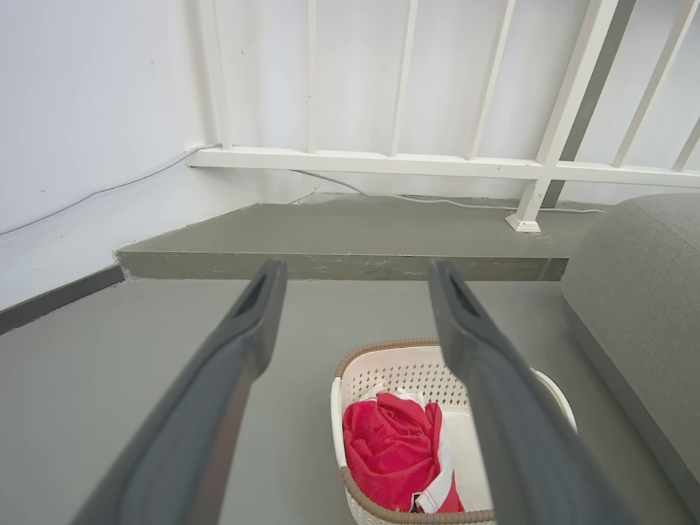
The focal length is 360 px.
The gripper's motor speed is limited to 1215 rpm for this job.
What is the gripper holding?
Nothing
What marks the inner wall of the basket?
It has rows of small holes.
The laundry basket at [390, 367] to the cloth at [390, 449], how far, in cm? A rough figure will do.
About 13 cm
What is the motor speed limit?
The motor speed limit is 1215 rpm.
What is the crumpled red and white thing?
It is a piece of cloth or clothing.
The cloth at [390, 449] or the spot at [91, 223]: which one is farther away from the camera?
The spot at [91, 223]
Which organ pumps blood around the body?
The heart
